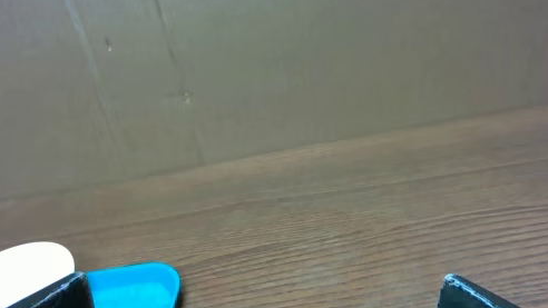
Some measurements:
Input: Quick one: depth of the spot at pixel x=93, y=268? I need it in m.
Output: 0.433 m
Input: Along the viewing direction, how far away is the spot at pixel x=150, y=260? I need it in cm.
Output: 42.3 cm
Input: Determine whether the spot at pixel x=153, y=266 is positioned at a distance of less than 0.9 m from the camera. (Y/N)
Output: Y
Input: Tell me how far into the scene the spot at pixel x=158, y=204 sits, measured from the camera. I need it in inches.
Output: 21.6 in
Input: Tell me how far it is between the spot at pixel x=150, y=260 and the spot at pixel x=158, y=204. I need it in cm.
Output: 13.9 cm
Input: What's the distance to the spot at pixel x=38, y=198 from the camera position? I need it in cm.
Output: 66.8 cm
